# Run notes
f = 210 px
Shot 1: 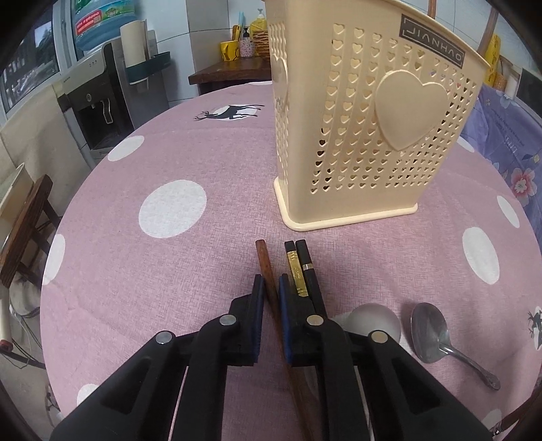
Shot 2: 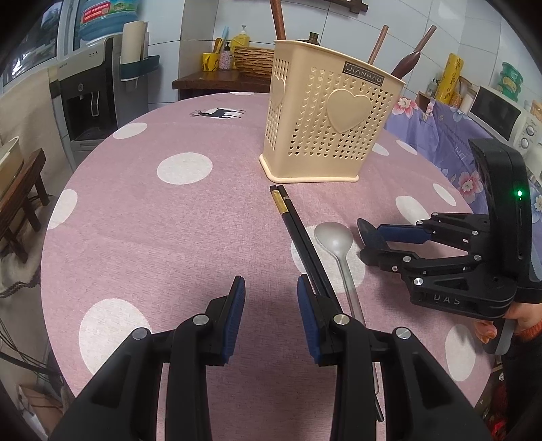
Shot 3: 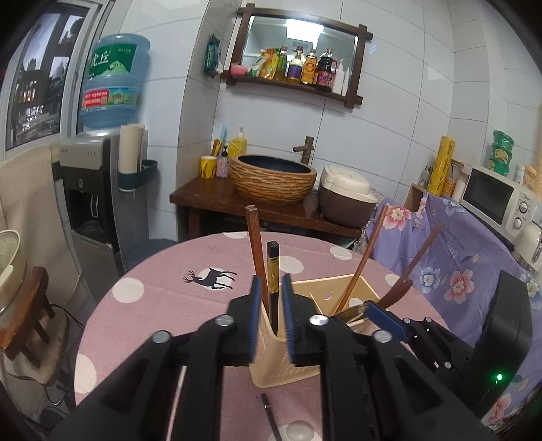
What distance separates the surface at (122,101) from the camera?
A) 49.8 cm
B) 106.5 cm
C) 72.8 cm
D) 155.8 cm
A) 49.8 cm
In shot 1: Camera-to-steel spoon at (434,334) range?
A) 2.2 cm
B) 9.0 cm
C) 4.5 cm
B) 9.0 cm
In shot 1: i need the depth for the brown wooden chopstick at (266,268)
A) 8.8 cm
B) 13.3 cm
B) 13.3 cm
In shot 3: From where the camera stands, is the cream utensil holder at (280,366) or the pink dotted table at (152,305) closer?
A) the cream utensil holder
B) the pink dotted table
A) the cream utensil holder
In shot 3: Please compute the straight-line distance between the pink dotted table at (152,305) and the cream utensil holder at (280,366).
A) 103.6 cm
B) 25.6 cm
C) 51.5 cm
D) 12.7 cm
B) 25.6 cm
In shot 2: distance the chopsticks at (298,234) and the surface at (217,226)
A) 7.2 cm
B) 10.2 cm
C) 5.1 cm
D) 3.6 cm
A) 7.2 cm
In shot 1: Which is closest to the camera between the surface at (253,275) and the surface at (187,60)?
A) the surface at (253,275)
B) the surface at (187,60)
A) the surface at (253,275)
